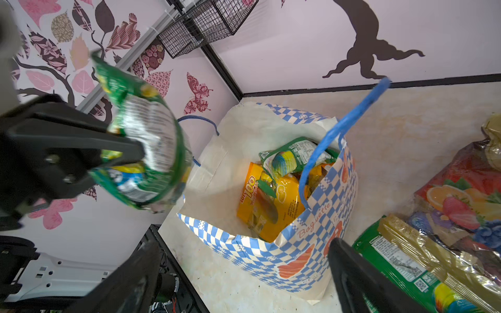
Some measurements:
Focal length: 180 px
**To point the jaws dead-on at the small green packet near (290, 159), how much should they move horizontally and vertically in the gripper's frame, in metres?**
Aligning the claw with the small green packet near (290, 159) in the gripper frame takes 0.091 metres right and 0.087 metres down.

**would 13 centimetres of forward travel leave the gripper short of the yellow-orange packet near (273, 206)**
Yes

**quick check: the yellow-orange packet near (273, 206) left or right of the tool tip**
Easy: right.

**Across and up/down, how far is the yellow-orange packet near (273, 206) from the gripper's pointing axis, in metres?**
Move the gripper 0.063 metres right and 0.187 metres down.

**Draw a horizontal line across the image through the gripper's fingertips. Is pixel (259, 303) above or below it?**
In the image, pixel (259, 303) is below the gripper's fingertips.

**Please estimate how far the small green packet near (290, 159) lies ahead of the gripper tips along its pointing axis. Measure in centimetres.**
24.9 centimetres or so.

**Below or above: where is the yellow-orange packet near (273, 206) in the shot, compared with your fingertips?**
The yellow-orange packet near (273, 206) appears above the fingertips in the shot.

